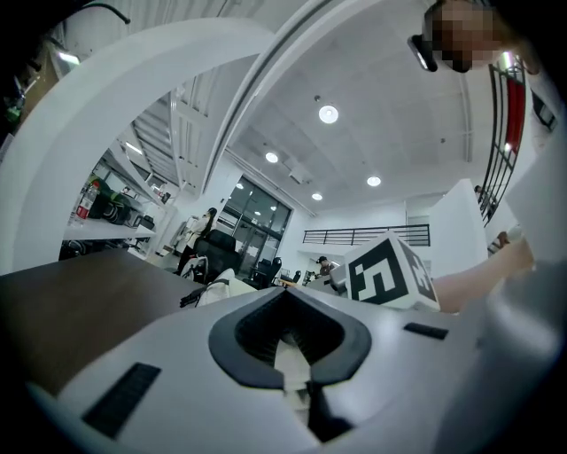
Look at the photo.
Give me the range from the camera to the spot at 391,220. -> roughly 4.70 m
which is deeper the spot at 383,140 or the spot at 359,168 -> the spot at 359,168
Is the spot at 240,162 at a shallower depth than the spot at 290,271? -> yes
Checking: how far is the spot at 304,260 from my camera right now? -> roughly 7.54 m
Can you measure the spot at 391,220 to the spot at 240,162? -> roughly 7.11 m
Does the spot at 339,198 fall at a range of less than 4 m from the camera? -> no
The spot at 359,168 and the spot at 304,260: distance? -> roughly 5.57 m
